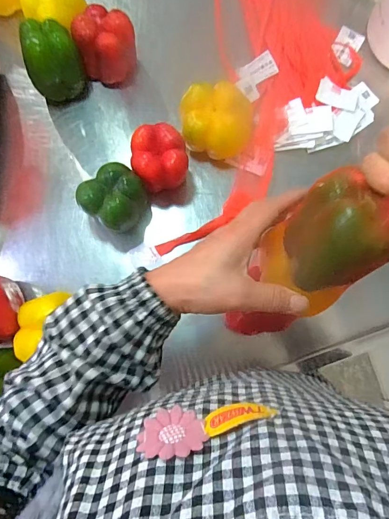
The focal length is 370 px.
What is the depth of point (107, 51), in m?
0.496
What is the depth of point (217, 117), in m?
0.496
